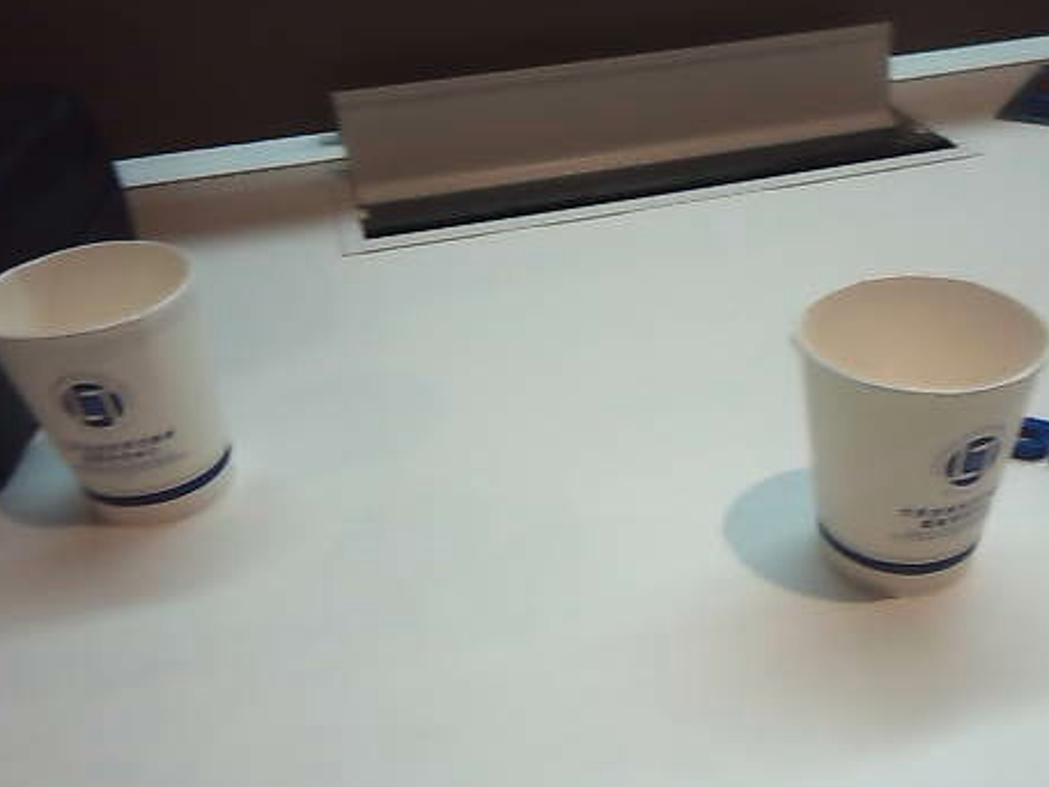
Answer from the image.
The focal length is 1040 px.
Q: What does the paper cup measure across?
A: 2.5 in
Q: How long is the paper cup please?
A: 3.9 in
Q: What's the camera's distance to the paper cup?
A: 11.5 in
